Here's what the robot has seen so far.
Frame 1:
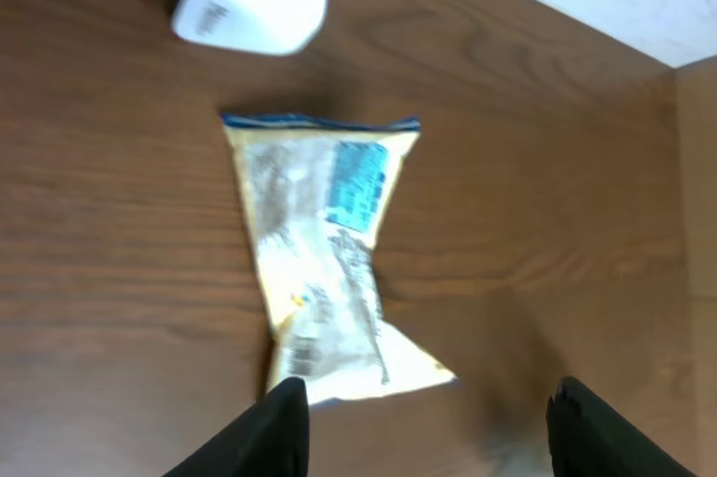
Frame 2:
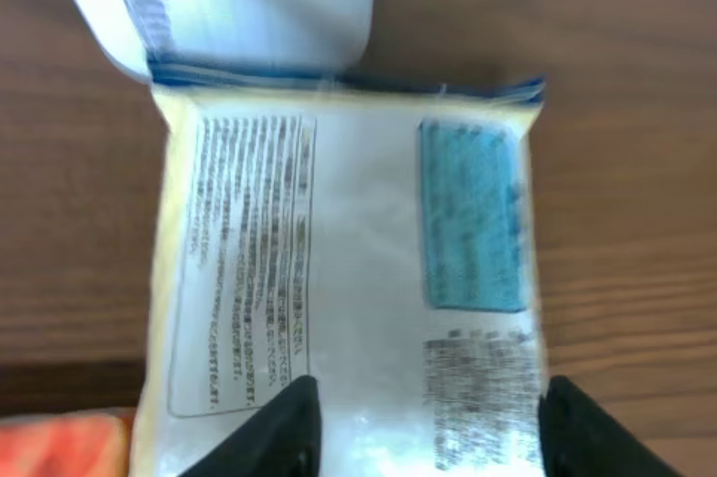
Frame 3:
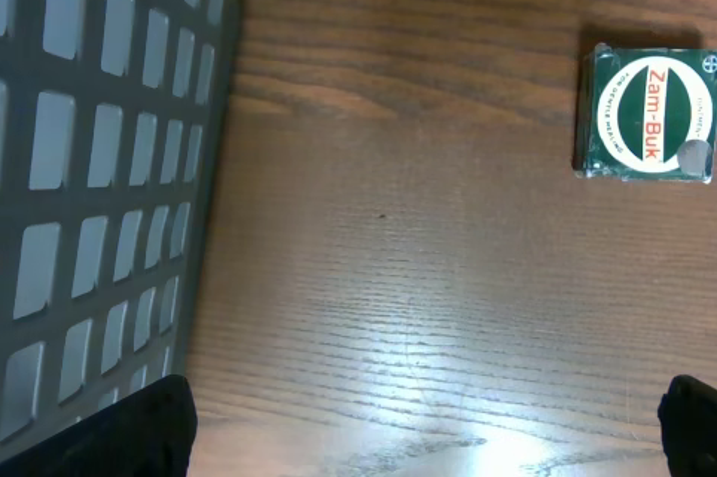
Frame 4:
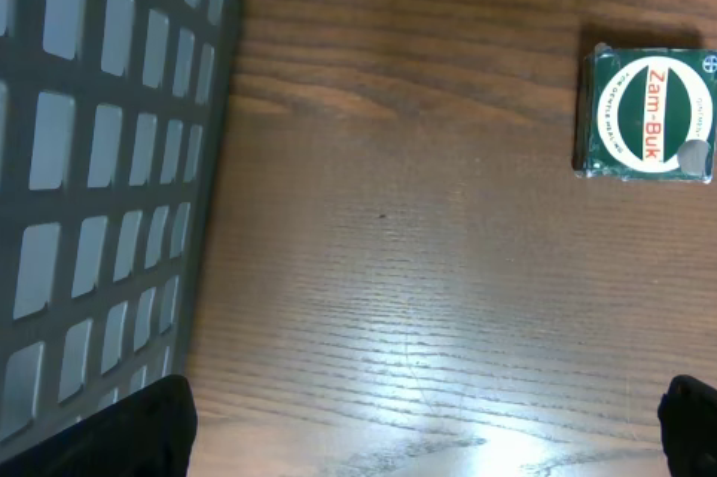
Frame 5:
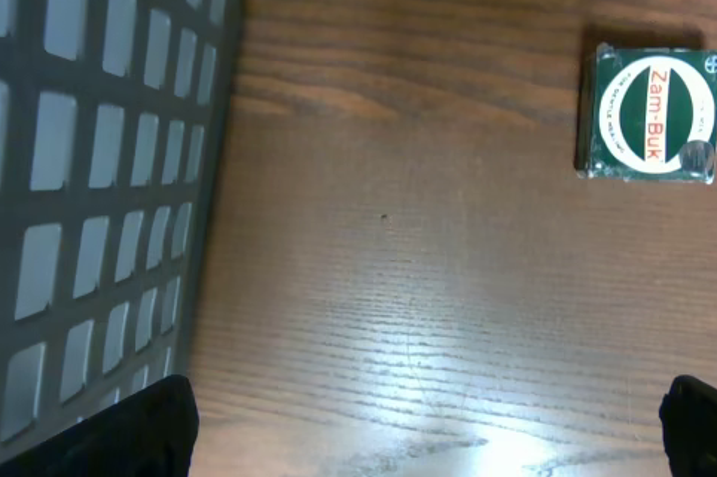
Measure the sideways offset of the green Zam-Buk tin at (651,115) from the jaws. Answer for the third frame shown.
right by 0.111 m
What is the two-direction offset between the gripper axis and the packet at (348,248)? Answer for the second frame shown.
left by 0.020 m, up by 0.009 m
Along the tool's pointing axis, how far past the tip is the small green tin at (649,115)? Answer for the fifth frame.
approximately 0.164 m
